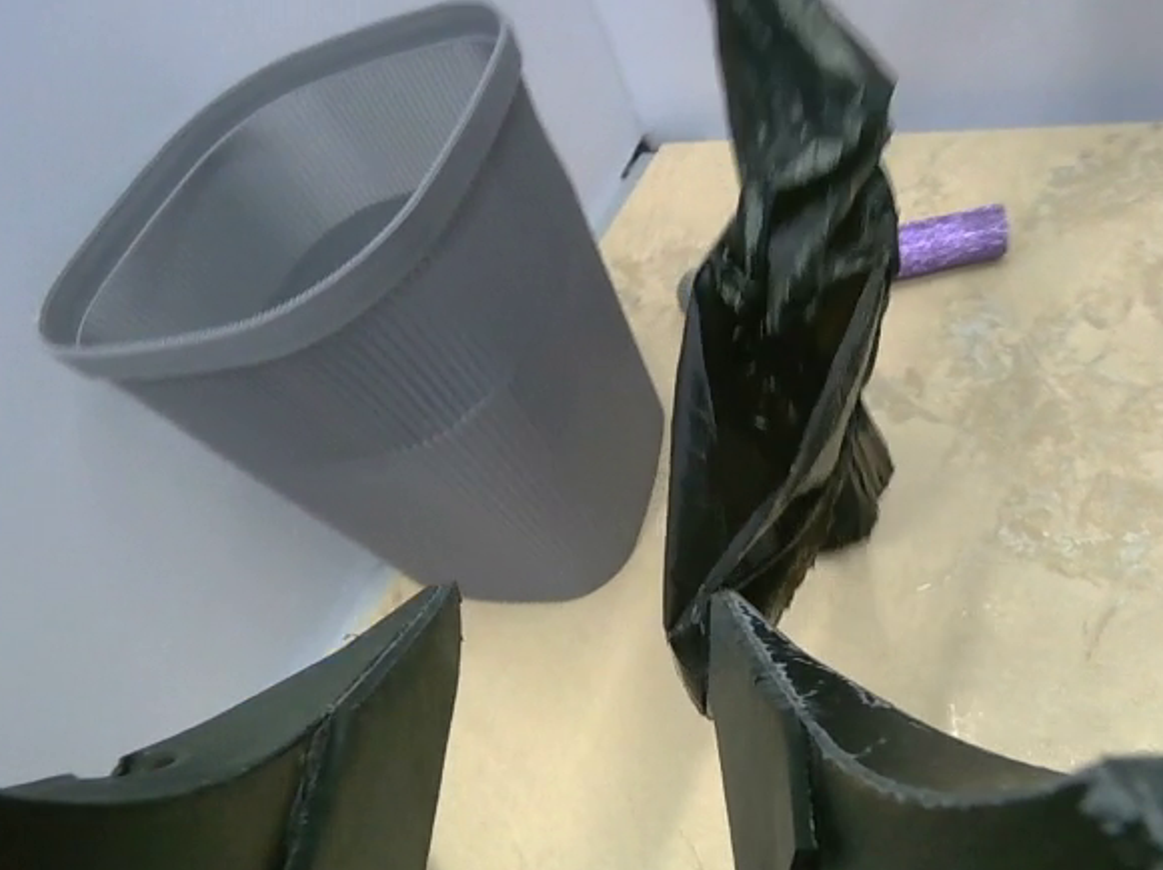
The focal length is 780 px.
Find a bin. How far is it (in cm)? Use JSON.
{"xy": [351, 281], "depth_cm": 29.8}
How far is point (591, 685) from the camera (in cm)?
49.6
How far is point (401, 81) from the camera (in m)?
0.463
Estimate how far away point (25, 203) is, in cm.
41.5
